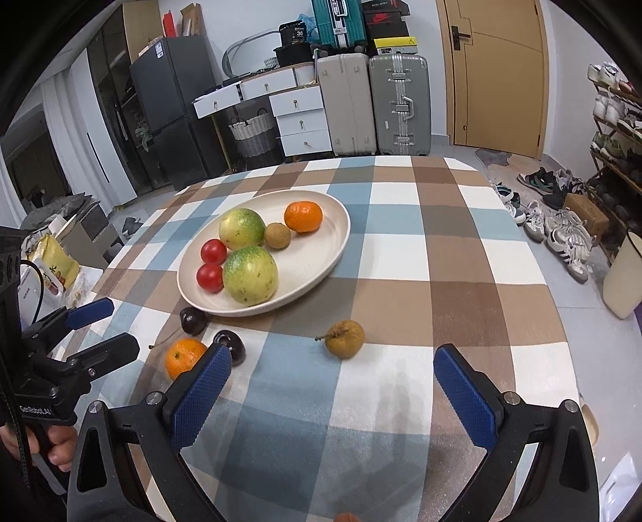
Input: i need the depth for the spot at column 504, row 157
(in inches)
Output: That's 56.9 inches.
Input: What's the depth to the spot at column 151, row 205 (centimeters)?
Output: About 194.8 centimeters from the camera.
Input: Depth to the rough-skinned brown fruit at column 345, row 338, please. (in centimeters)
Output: It's 15.8 centimeters away.
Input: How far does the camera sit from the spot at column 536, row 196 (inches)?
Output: Maybe 39.9 inches.
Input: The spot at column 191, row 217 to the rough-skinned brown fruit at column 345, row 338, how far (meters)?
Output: About 0.382 meters apart.
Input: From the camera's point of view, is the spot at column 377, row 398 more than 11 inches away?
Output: no
